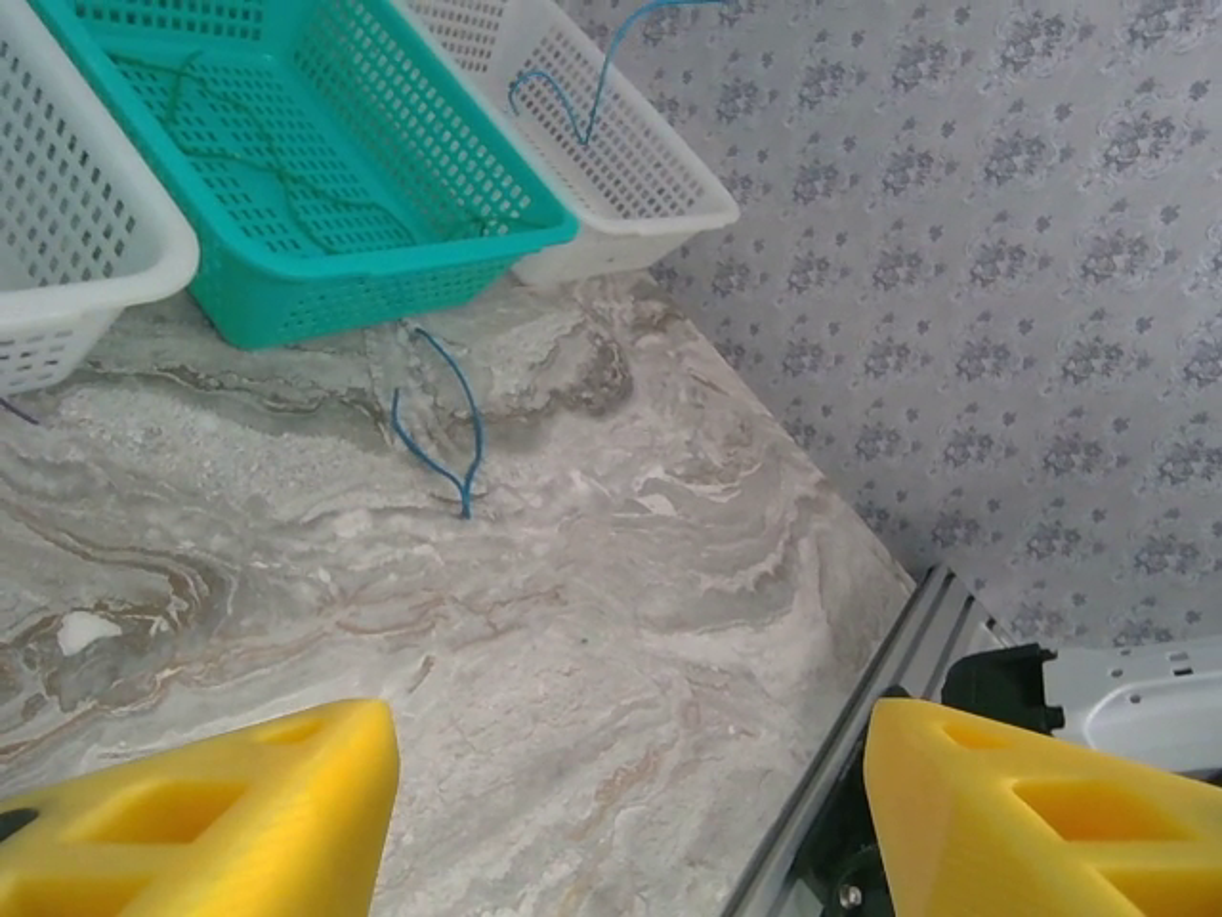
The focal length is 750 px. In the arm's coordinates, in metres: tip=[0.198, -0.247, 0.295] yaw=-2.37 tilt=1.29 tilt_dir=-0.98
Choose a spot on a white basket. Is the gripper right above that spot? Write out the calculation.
White basket: pixel (96, 243)
Where the gripper would land: below the image
Error right in the image ≈ -0.169 m
Error up in the image ≈ 0.273 m
Image right, in the arm's axes = (cos(yaw), sin(yaw)) = (cos(-2.37), sin(-2.37)) = (-0.717, -0.697)
Image up, in the arm's axes = (-sin(yaw), cos(yaw)) = (0.697, -0.717)
Move = error right · image right + error up · image up = -0.169 · (-0.717, -0.697) + 0.273 · (0.697, -0.717) = (0.311, -0.078) m
Goal = tip + move = (0.198, -0.247) + (0.311, -0.078) = (0.509, -0.325) m
Distance to move = √(0.311² + (-0.078)²) = 0.321 m
Lined up (within 0.02 m)? 0.321 ≥ 0.02, so no
